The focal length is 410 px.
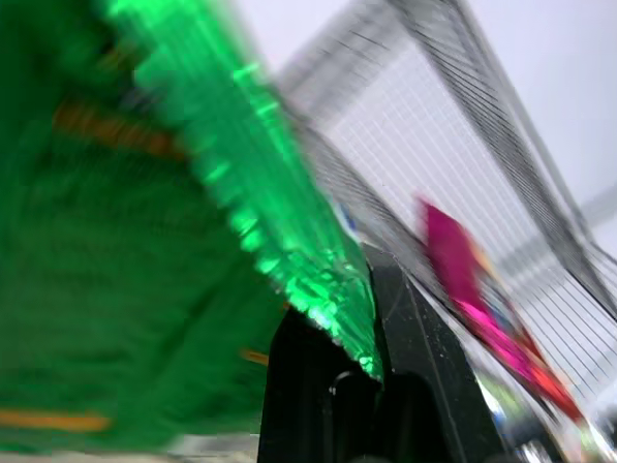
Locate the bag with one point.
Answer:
(142, 225)

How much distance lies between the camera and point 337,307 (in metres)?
0.065

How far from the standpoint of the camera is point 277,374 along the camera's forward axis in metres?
0.066

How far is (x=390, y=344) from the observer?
2.46 inches

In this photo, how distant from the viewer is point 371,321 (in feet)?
0.220

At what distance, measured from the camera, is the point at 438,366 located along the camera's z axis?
0.204 feet

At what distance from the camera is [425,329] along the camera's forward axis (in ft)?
0.222
